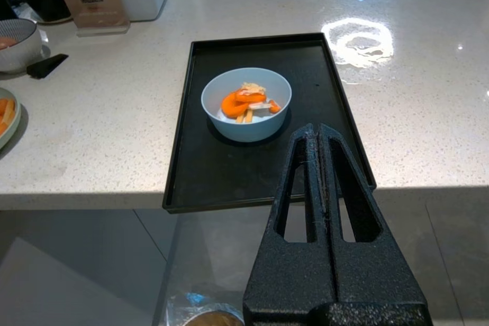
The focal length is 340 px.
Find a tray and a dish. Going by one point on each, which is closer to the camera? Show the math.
Tray: at (211, 170), depth ≈ 43.9 cm
Dish: at (246, 103), depth ≈ 48.7 cm
Compare the depths: 43.9 < 48.7
Closer to the camera: tray
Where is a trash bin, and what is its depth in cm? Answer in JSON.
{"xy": [204, 314], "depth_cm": 84.7}
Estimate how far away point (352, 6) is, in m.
0.76
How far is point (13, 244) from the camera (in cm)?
51.5
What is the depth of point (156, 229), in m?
1.05
